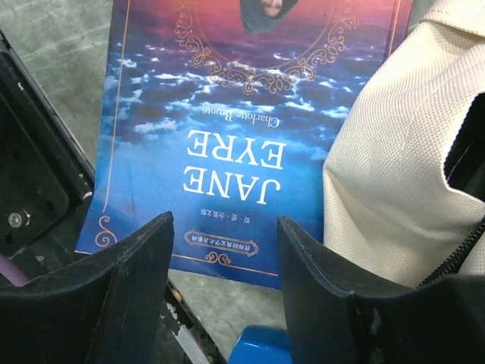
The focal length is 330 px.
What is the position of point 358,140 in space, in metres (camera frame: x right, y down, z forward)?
(0.048, -0.017, 0.136)

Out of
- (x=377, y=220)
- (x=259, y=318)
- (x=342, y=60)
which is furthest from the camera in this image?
(x=259, y=318)

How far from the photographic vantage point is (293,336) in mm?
106

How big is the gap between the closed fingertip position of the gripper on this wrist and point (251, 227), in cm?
2.6

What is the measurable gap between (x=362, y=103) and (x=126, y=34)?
0.123m

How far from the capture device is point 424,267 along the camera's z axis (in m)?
0.132

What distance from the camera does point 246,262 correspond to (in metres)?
0.173

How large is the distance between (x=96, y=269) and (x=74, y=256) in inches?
6.27

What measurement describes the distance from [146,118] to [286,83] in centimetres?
7.4

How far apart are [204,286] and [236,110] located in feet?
0.368

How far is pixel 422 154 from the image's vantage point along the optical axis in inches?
4.41

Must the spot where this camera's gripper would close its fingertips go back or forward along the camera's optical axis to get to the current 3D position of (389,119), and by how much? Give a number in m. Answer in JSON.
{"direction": "back", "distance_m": 0.022}

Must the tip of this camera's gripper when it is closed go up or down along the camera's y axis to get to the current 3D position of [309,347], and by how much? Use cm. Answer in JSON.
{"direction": "down", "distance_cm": 2.4}

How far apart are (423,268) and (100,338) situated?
0.393ft

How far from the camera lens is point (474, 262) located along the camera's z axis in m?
0.109

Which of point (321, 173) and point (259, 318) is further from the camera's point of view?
point (259, 318)

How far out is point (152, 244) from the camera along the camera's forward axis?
0.114m

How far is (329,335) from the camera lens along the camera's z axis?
6.6 cm

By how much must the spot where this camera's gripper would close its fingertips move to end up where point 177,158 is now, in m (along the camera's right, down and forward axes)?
(-0.026, -0.031, 0.023)

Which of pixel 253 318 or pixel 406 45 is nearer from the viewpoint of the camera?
pixel 406 45

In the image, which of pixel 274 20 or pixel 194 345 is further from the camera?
pixel 194 345

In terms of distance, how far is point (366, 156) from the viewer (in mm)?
132

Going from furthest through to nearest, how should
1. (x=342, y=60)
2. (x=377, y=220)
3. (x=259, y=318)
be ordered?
(x=259, y=318), (x=342, y=60), (x=377, y=220)

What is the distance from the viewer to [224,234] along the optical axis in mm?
173

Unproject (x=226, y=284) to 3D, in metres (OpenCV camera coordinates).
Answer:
(-0.010, 0.064, 0.205)

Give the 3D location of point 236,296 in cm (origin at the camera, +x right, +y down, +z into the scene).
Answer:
(-0.4, 7.1, 20.4)

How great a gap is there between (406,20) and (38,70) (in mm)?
222
